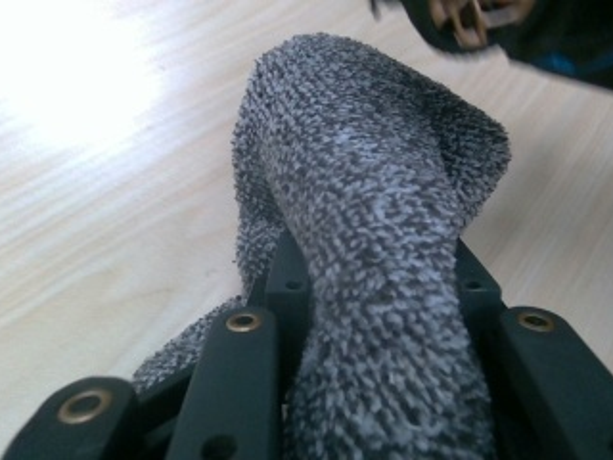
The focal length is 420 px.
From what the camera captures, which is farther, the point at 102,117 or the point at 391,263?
the point at 102,117

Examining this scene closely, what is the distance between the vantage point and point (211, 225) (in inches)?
6.50

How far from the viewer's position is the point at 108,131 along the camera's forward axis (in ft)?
0.63

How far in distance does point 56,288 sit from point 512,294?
0.17 m

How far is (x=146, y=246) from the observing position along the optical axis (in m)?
0.16

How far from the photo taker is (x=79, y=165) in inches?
7.04

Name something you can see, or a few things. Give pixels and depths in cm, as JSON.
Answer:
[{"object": "grey cloth", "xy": [368, 192], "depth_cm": 7.0}]

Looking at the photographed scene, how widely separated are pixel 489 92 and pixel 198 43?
16.6cm

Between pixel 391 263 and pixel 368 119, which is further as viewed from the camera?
pixel 368 119

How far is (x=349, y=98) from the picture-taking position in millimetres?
85

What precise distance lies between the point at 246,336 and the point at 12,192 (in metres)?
0.15

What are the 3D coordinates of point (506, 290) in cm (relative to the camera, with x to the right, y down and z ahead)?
(7.7, 2.3, 15.6)

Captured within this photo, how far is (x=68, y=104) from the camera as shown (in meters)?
0.20

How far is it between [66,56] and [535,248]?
0.25 m

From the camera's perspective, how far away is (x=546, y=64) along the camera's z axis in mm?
71

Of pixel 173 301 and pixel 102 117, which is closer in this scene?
pixel 173 301

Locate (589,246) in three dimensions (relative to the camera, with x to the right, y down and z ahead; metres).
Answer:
(0.120, 0.007, 0.171)

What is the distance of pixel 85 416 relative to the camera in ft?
0.18
